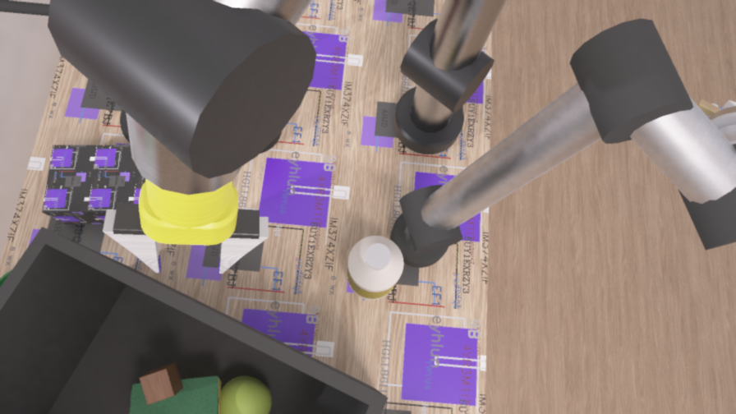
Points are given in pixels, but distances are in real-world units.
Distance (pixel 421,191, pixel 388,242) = 0.076 metres.
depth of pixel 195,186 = 0.278 metres.
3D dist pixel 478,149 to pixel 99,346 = 0.604 metres.
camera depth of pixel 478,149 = 0.807 metres.
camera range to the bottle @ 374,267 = 0.605 metres.
